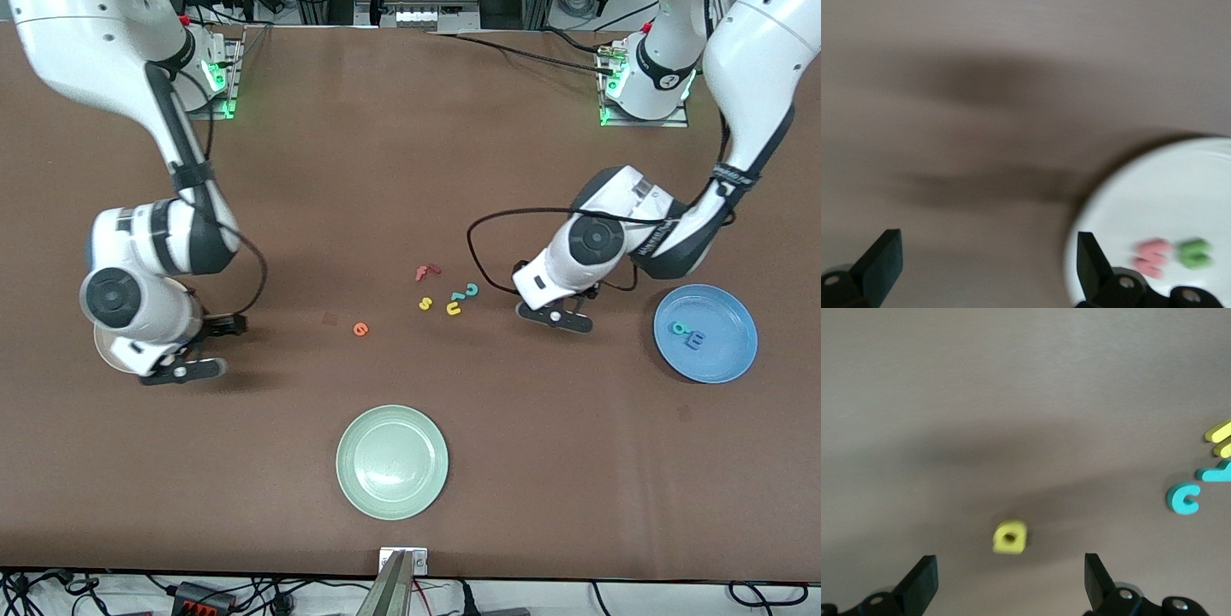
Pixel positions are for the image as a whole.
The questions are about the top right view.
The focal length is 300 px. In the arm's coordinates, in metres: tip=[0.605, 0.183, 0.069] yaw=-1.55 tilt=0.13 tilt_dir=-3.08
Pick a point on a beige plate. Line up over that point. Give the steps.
Beige plate: pixel (1225, 183)
Spot straight below the gripper: (996, 181)
Offset right in the picture ≈ 0.182 m
Offset up in the picture ≈ -0.004 m
Picture right, in the arm's axes = (cos(yaw), sin(yaw)) = (cos(-1.55), sin(-1.55)) = (0.021, -1.000)
Picture up, in the arm's axes = (-sin(yaw), cos(yaw)) = (1.000, 0.021)
Move = offset right · picture right + offset up · picture up = 0.182 · (0.021, -1.000) + (-0.004) · (1.000, 0.021) = (0.000, -0.182) m
New position = tip + move = (0.605, 0.183) + (0.000, -0.182) = (0.605, 0.001) m
Length of the move = √(0.000² + (-0.182)²) = 0.182 m
Lined up already (within 0.02 m)? 0.182 ≥ 0.02, so no
